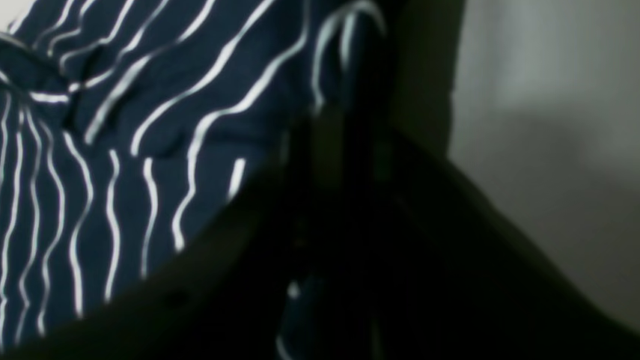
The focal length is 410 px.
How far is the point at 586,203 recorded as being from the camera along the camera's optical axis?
0.284 ft

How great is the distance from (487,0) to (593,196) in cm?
5.3

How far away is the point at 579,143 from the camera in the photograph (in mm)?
87

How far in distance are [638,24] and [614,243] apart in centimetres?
4.7

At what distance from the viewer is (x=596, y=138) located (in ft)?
0.28

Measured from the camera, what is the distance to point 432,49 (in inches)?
4.04

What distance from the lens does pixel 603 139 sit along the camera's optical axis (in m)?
0.09

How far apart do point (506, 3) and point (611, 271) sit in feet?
0.21

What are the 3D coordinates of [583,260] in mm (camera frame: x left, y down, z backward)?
(-57, 18, -87)

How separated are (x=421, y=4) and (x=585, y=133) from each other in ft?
0.16

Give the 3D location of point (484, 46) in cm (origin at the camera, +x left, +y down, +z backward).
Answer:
(-4.1, -3.3, -9.8)

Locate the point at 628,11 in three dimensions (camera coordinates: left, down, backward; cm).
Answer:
(-6.7, -3.7, -8.3)

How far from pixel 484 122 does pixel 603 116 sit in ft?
0.08

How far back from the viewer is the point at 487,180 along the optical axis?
9.7 cm

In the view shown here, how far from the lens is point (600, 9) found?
85mm

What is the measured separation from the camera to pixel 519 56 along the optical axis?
94mm

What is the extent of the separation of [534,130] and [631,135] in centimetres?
1.9

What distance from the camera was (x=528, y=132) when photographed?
9.3 centimetres
